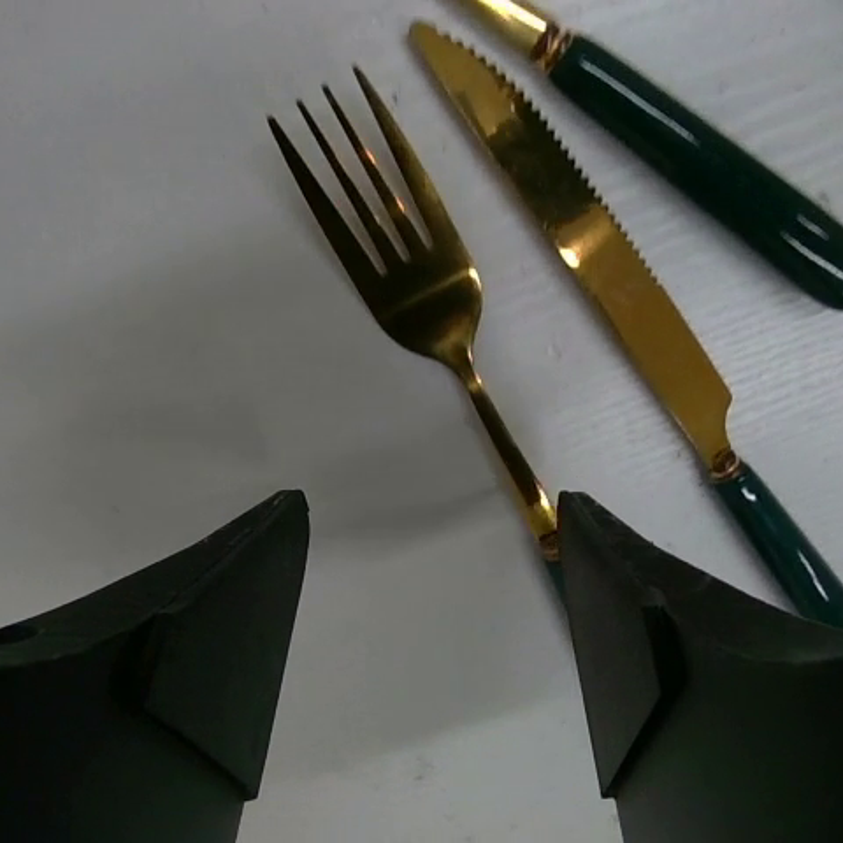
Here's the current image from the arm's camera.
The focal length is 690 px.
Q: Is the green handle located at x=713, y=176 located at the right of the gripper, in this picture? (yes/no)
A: Yes
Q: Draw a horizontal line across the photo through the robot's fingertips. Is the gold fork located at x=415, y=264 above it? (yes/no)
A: Yes
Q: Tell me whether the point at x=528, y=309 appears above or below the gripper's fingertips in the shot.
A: Above
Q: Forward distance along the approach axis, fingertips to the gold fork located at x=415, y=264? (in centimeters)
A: 3.5 cm
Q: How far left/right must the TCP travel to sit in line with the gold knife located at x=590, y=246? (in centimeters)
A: 3.5 cm right
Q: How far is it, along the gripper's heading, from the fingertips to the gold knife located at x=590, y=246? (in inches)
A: 1.5 in
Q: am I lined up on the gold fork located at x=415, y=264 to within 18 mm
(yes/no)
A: No
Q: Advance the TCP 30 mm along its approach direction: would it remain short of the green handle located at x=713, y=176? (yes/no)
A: Yes
